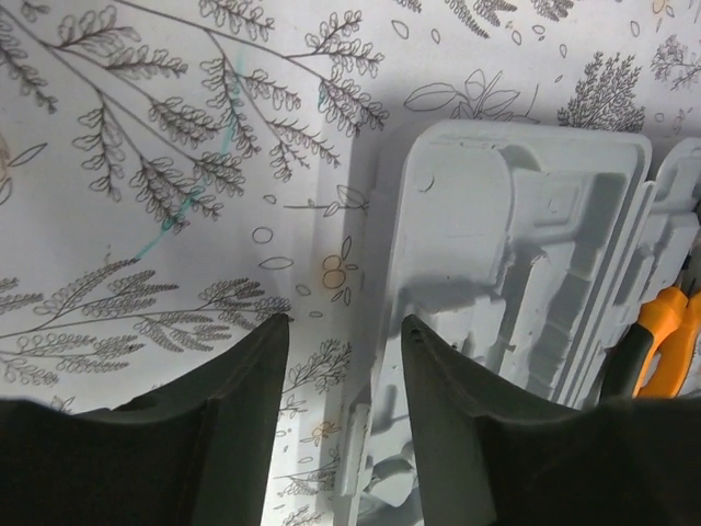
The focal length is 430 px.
the spot at pixel <527, 89> vs the spot at pixel <131, 318> farther: The spot at pixel <527, 89>.
lens-to-spot at pixel <489, 333> distance: 18.0 cm.
the spot at pixel <241, 203> z distance from camera: 12.6 cm.
the spot at pixel <388, 331> camera depth: 15.6 cm.
camera range to the spot at pixel <59, 65>: 9.4 cm.
line length the spot at pixel <241, 203> to the spot at pixel <527, 89>: 11.3 cm.
